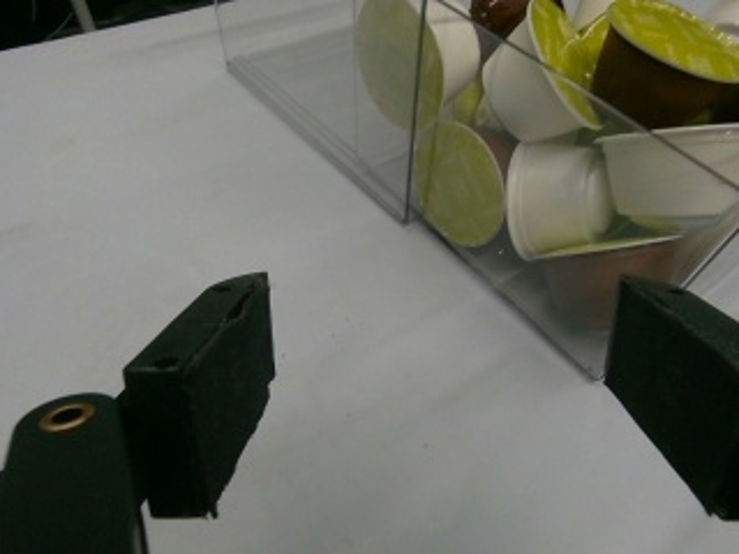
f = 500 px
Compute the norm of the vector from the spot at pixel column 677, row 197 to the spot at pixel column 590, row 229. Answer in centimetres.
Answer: 4.0 centimetres
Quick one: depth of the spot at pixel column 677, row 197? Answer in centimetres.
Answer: 18.6 centimetres
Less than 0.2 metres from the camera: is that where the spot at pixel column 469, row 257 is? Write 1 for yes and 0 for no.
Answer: 0
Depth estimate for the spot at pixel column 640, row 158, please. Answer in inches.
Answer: 7.4 inches
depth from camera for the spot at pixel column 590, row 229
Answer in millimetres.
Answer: 220 millimetres
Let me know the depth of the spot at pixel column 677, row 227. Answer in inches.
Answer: 7.6 inches
